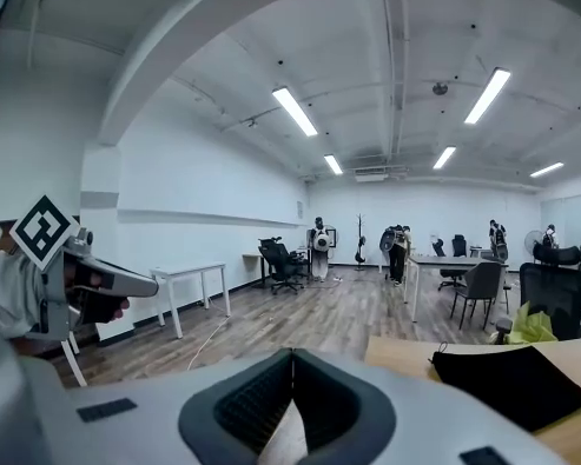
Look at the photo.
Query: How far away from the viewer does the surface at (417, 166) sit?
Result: 171.0 in
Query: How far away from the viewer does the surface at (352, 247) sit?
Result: 206.0 in
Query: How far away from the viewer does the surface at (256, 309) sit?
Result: 94.8 in
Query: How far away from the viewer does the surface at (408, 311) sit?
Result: 78.3 in
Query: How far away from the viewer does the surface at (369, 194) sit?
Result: 202.6 in
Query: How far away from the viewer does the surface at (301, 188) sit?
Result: 222.0 in
